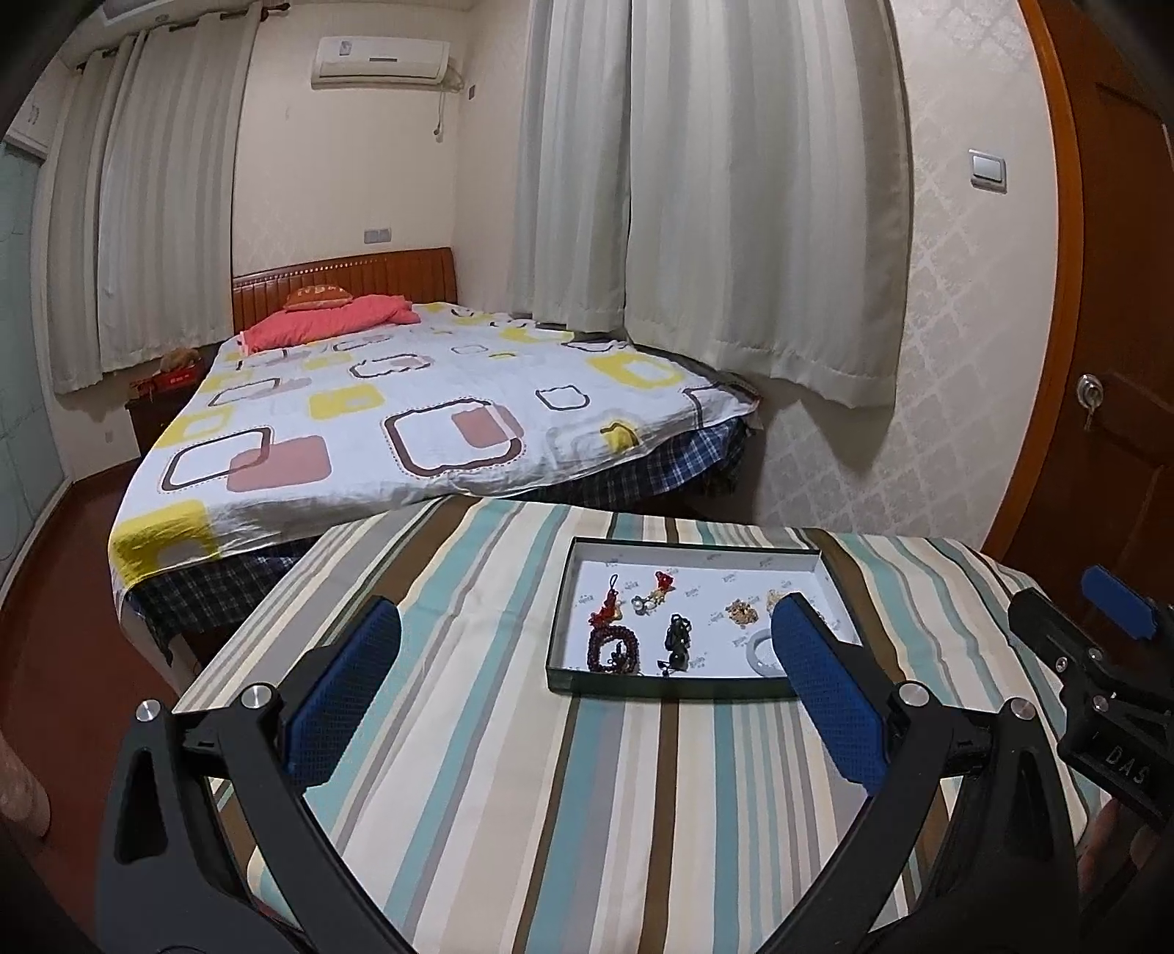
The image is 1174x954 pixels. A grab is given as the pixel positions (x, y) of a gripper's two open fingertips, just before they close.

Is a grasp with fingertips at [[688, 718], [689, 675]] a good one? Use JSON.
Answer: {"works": true}

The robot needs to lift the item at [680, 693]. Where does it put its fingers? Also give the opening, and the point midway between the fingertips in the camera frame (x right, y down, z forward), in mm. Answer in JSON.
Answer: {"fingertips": [[649, 717], [660, 672]], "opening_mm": 55, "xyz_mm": [62, 202, 378]}

